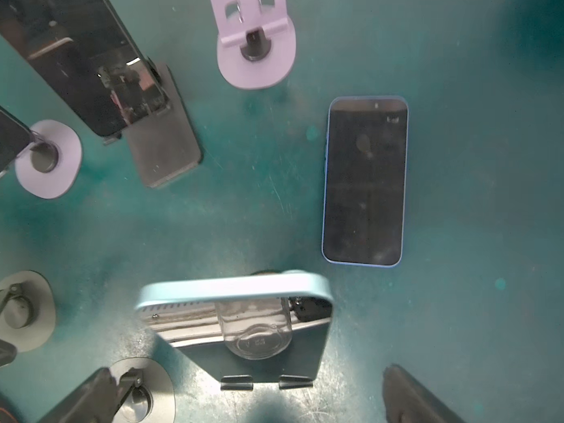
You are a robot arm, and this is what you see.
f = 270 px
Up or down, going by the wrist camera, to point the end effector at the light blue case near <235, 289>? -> up
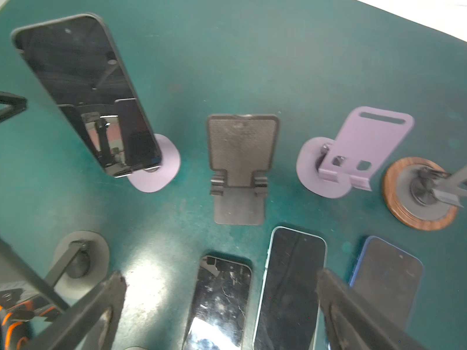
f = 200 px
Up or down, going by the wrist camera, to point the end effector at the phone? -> up
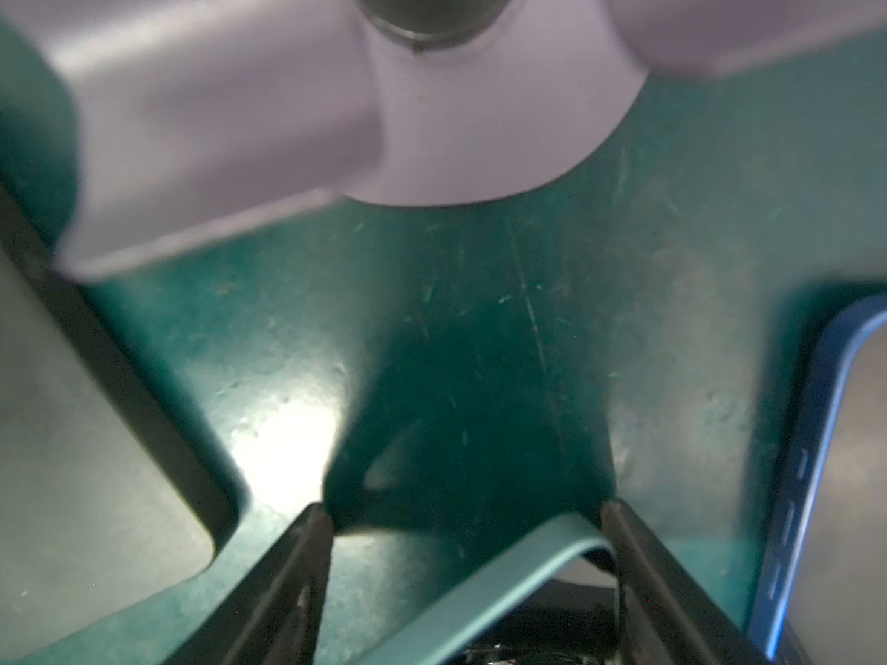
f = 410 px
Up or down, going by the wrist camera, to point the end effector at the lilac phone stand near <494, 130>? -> up
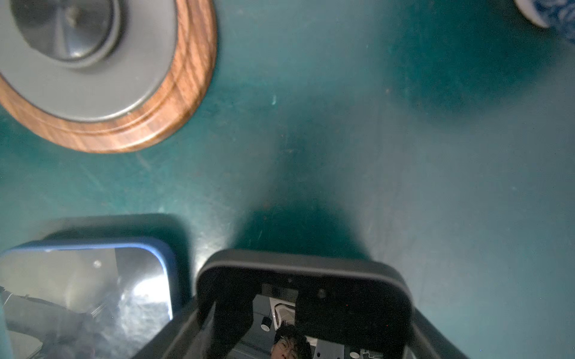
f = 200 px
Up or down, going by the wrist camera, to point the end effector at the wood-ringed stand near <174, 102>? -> up
